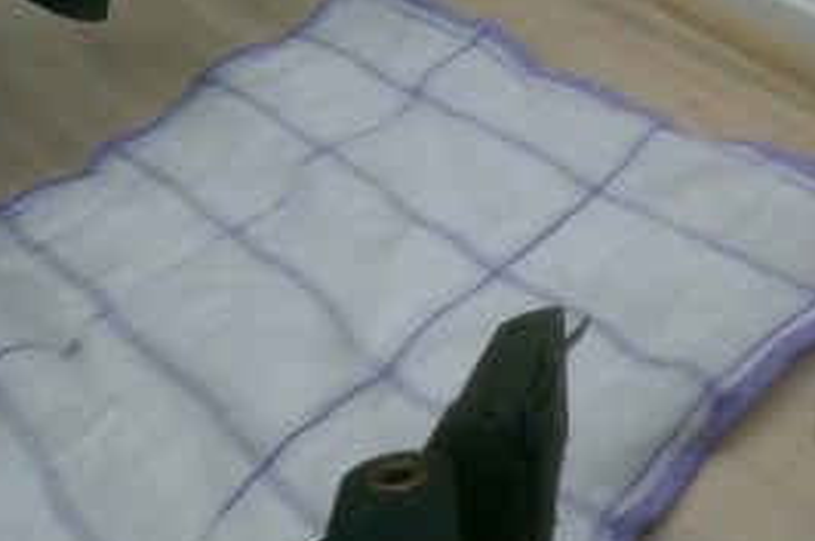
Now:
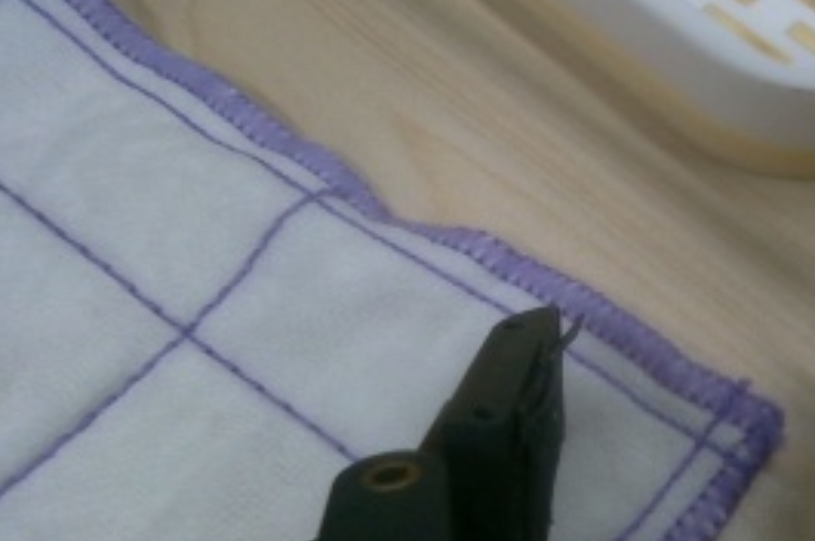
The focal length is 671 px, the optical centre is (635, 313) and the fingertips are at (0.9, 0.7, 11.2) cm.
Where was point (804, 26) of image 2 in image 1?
out of view
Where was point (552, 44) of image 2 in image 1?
[768, 62]
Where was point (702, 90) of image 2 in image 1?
out of view
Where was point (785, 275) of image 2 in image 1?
out of view
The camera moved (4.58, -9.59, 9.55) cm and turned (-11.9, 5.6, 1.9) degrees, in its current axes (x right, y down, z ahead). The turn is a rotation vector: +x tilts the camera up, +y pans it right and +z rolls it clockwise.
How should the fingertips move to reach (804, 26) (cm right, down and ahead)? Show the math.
Match in image 1: out of view, so can't triangulate
Depth by eye ≈ 13.6 cm
Right of the camera = (x - centre x) * depth / focal length = (804 - 635) * 13.6 / 671 = 3.4 cm
Down from the camera = (y - centre y) * depth / focal length = (26 - 313) * 13.6 / 671 = -5.8 cm
From the fingertips = (right, down, depth) - fingertips = (3.4, -5.8, 13.6) - (0.9, 0.7, 11.2) = (2.5, -6.5, 2.4) cm
Between the fingers? no
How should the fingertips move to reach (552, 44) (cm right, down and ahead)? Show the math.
Match in image 1: (768, 62)
Lens distortion: small
Without the rotation = (768, 62) rotated by (11.9, -5.6, -1.9) degrees = (700, -111)
Shift in y = -111 - 44 = -155 px
Pixels from centre = -111 - 313 = -424 px
Depth = (focal length * move down - pixels from centre * move ahead) / shift = (671 * (-9.59) - (-424) * 9.55) / (-155) = (-6434.89 - (-4049.2)) / (-155) = -2385.69 / (-155) = 15.4 cm
Right of the camera = (x - centre x) * depth / focal length = (552 - 635) * 15.4 / 671 = -1.9 cm
Down from the camera = (y - centre y) * depth / focal length = (44 - 313) * 15.4 / 671 = -6.2 cm
From the fingertips = (right, down, depth) - fingertips = (-1.9, -6.2, 15.4) - (0.9, 0.7, 11.2) = (-2.8, -6.9, 4.2) cm
Between the fingers? no
